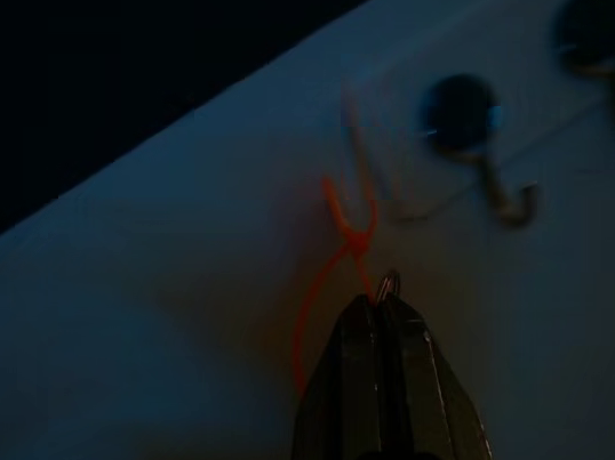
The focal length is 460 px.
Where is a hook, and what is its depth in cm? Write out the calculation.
Pixel: (461, 114)
Opposite edges: (442, 80), (516, 227)
Span in pixels = sqrt((516 - 442)**2 + (227 - 80)**2) = 165 px
True span ~ 4.5 cm
Depth = focal length * true span / span in pixels = 460 * 4.5 / 165 = 12.5 cm
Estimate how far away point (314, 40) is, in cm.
11.6
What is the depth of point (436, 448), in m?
0.07
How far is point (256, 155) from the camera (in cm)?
11.8
